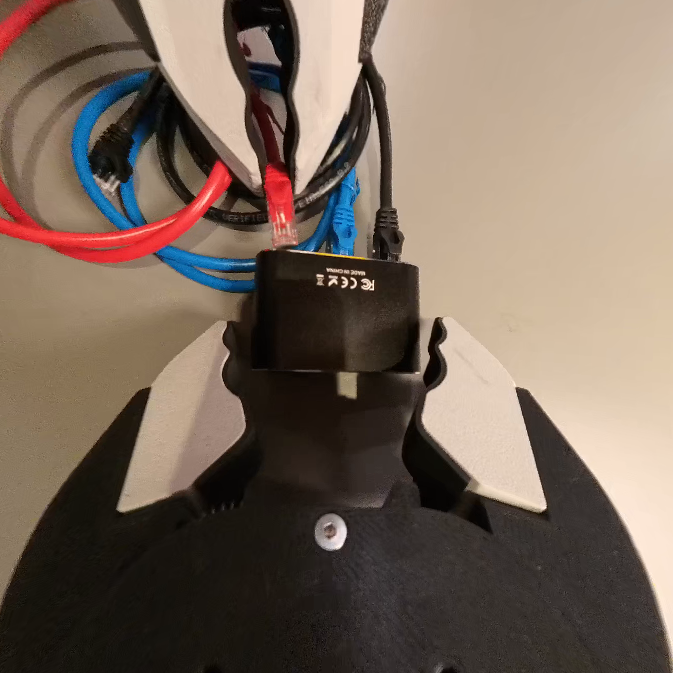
Operator: Can you tell how far the point at 77,314 is from the camera? Answer in m. Tell me briefly.
Robot: Looks like 0.142 m.
Operator: What's the range from the camera to the point at 304,236? Answer in m. Tell me briefly.
Robot: Close to 0.154 m.
Operator: How much distance separates the camera from the point at 337,161? Answer in m. Tell me briefly.
Robot: Maybe 0.140 m.
Operator: Figure out whether the point at 480,405 or the point at 15,509 is nearer the camera. Tell me briefly.
Robot: Closer: the point at 480,405
Operator: What's the distance from my viewpoint to the point at 556,79? Answer in m. Tell me briefly.
Robot: Somewhere near 0.178 m.
Operator: Not the pixel distance, the real one: how far is the point at 556,79 from the point at 480,405? Answer in m. Tell me briefly.
Robot: They're about 0.229 m apart.
Operator: At what distance from the camera does the point at 617,140 appear? Answer in m. Tell me briefly.
Robot: I'd estimate 0.173 m.
Operator: So how far is the point at 617,140 from the point at 15,509? Answer in m. Tell me briefly.
Robot: That's roughly 0.376 m.
